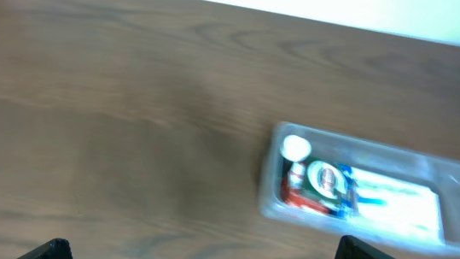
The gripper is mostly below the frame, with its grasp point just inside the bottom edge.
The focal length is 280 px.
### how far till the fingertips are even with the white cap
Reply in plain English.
About 0.298 m along the axis.

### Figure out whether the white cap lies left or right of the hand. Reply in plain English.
Right, as far as I can tell.

